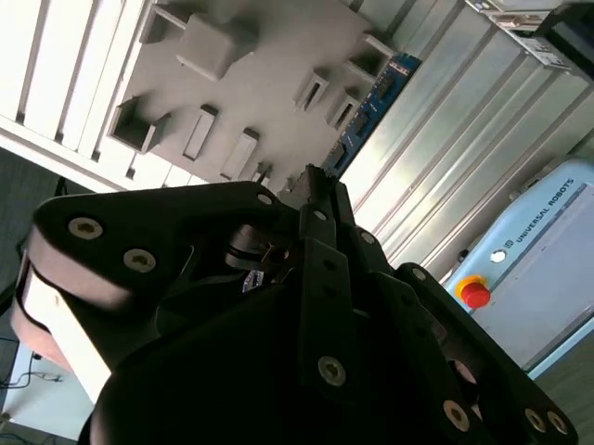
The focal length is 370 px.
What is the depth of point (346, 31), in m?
0.326
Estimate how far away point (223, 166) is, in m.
0.388
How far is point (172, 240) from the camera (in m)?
0.084
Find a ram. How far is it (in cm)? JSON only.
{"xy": [372, 104], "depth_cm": 15.6}
